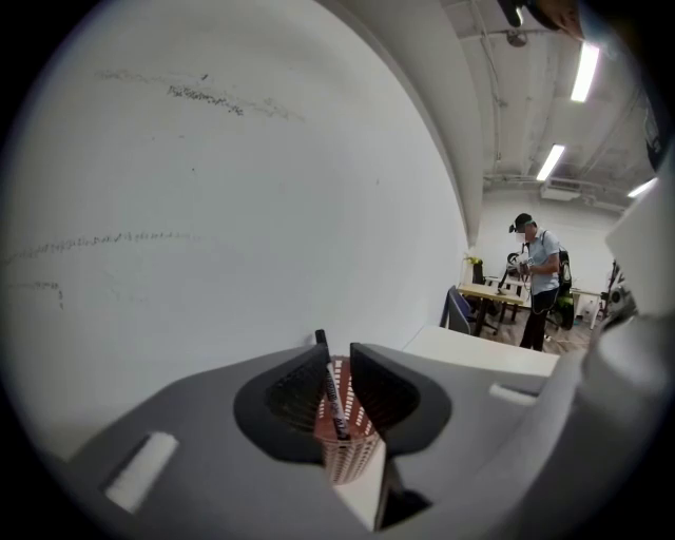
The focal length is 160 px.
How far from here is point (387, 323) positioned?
0.808 feet

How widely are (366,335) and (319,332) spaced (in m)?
0.10

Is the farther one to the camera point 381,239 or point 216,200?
point 381,239

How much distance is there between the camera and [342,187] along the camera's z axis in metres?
0.14

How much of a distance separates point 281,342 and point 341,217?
0.12 meters

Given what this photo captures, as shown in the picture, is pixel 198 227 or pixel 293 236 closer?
pixel 198 227

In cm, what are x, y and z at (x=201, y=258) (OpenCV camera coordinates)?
(-7.7, -0.6, 7.3)

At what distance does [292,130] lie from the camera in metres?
0.10

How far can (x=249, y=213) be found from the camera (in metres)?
0.09

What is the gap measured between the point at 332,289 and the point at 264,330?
0.07 meters

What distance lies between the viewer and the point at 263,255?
100 millimetres

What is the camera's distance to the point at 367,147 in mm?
160

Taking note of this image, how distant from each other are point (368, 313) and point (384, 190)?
0.16m

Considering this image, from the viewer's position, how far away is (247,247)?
0.09 m

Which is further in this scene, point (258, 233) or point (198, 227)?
point (258, 233)

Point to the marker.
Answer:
(328, 386)

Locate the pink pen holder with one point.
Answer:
(352, 449)

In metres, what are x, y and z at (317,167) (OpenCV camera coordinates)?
(-0.017, -0.086, 0.119)

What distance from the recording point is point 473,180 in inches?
28.47
